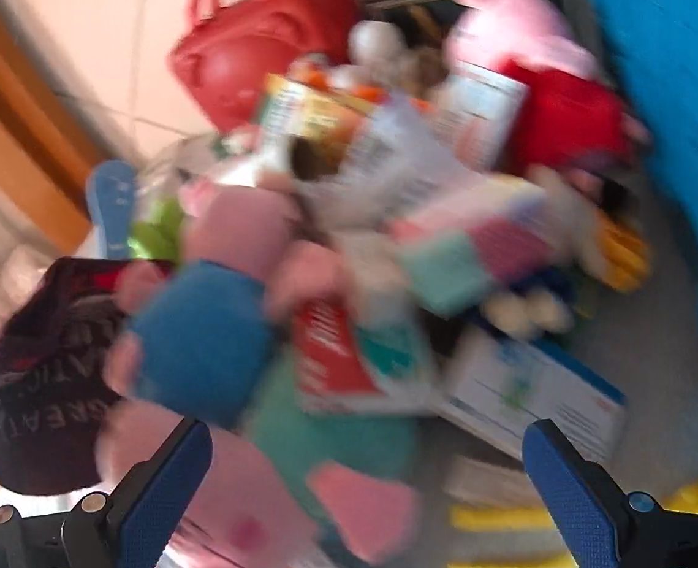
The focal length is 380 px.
camera distance: pixel (x=342, y=337) less than pixel (x=195, y=21)? Yes or no?
Answer: yes
Depth reading at pixel (x=500, y=69)?
Answer: 0.230 m
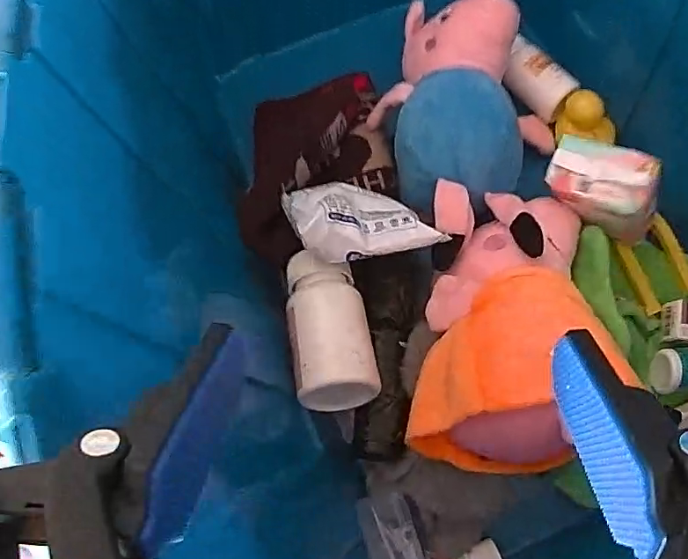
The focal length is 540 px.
camera distance: pixel (x=281, y=282) less than pixel (x=618, y=222)? Yes or no?
Answer: no
Depth reading at pixel (x=663, y=8)?
Answer: 0.291 m
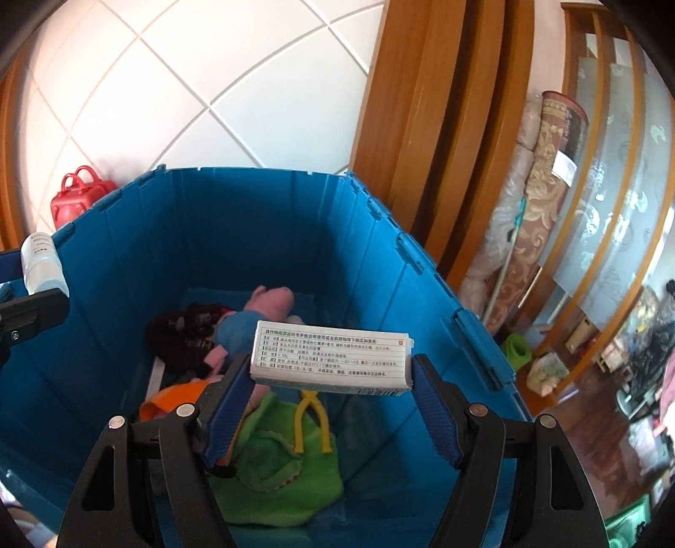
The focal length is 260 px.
camera distance: pixel (x=523, y=369) less than pixel (x=204, y=224)? Yes or no?
Answer: no
Depth reading at pixel (x=273, y=369)?
Answer: 0.104 m
